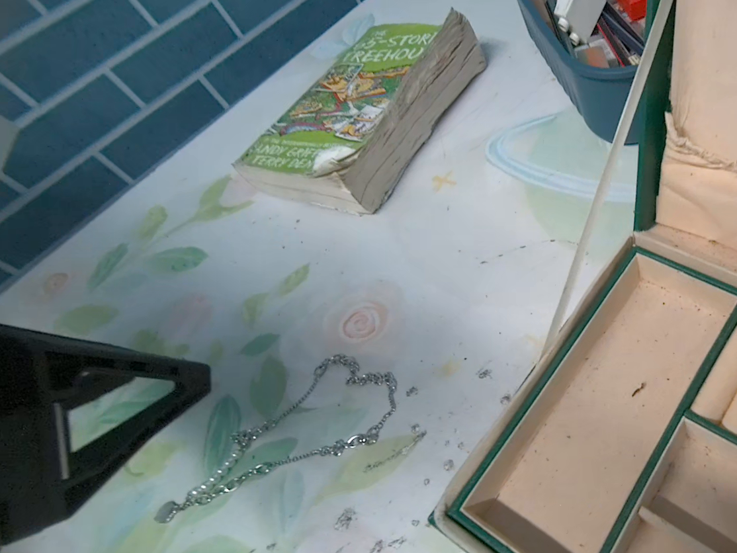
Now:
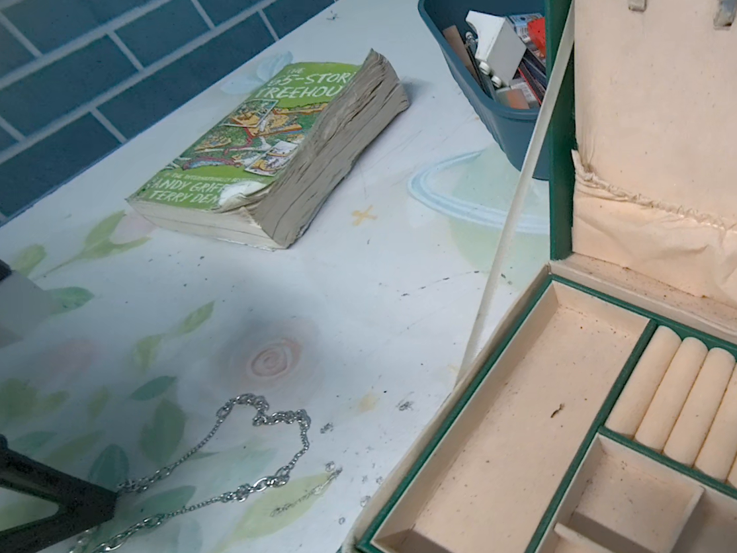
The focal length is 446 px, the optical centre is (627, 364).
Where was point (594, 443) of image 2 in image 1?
[680, 426]
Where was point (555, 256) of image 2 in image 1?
[638, 227]
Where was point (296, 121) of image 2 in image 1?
[381, 85]
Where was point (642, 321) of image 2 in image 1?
[731, 300]
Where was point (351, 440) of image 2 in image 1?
[434, 405]
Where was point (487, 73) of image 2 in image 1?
[566, 30]
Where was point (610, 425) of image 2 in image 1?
[696, 408]
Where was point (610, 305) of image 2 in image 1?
[697, 281]
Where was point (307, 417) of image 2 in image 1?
[394, 380]
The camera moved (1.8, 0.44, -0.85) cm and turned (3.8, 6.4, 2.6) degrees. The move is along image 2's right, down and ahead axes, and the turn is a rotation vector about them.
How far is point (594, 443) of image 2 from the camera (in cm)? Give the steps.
Same point in image 1: (680, 426)
Lens distortion: small
Corrected for the turn = (680, 426) rotated by (-3.8, -6.4, -2.6) degrees = (634, 455)
Parallax in x = 634 - 594 = 40 px
Pixels from centre = 634 - 627 = 7 px
Depth = (focal length * move right - pixels from centre * move ahead) / parallax = (446 * 1.8 - 7 * (-0.85)) / 40 = (802.8 - (-5.95)) / 40 = 808.75 / 40 = 20.2 cm
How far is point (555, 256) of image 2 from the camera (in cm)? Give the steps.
Same point in image 1: (638, 227)
Lens distortion: small, but non-square pixels can throw off triangulation
Depth by eye ~ 26.8 cm
